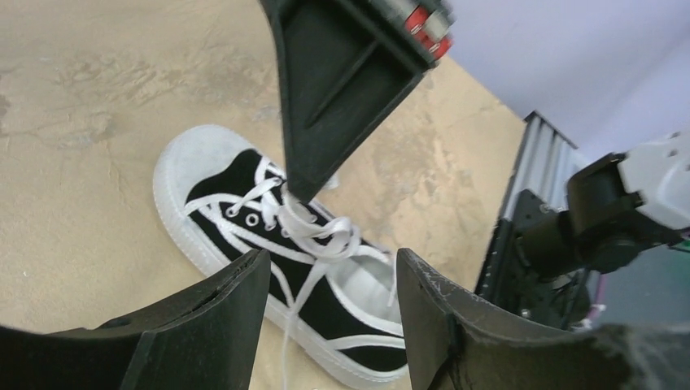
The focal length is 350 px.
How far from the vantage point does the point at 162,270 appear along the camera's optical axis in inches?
9.75

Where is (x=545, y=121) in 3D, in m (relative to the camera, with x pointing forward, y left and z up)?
(0.605, -0.340, 0.134)

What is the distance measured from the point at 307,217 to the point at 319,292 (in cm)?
5.3

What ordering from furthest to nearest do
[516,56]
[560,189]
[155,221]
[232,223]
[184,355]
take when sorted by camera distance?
[516,56] → [560,189] → [155,221] → [232,223] → [184,355]

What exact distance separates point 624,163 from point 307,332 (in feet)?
0.996

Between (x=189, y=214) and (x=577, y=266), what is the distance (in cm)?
36.8

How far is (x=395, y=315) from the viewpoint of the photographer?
0.225 m

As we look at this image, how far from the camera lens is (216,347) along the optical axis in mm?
89

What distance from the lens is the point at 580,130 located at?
58.2 cm

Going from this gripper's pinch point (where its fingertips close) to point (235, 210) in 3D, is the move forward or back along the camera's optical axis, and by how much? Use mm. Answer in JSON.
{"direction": "forward", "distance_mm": 96}

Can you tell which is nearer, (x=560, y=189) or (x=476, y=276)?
(x=476, y=276)

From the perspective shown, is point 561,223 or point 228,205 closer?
point 228,205

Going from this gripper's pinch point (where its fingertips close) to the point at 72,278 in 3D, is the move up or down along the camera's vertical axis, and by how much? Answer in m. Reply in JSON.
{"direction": "down", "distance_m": 0.027}

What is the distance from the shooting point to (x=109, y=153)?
27.0 centimetres

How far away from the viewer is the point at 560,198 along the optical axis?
0.508 meters

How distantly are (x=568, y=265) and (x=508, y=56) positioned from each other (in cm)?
36.2

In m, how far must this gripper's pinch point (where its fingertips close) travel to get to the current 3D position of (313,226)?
0.087

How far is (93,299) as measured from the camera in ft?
0.731

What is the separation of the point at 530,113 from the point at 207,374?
0.661m

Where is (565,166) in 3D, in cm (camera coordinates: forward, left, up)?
(56.1, -34.8, 5.2)

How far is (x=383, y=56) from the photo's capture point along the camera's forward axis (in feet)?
0.476

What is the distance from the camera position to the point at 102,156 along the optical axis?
0.874 ft

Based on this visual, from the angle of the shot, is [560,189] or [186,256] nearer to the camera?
[186,256]

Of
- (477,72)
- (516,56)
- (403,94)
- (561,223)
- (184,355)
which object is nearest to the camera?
(184,355)

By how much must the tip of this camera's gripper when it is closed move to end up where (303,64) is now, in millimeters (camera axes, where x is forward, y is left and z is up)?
(0, 12, 82)

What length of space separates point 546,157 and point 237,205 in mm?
502

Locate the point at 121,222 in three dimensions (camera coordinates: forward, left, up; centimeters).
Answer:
(25.1, 16.6, -1.7)
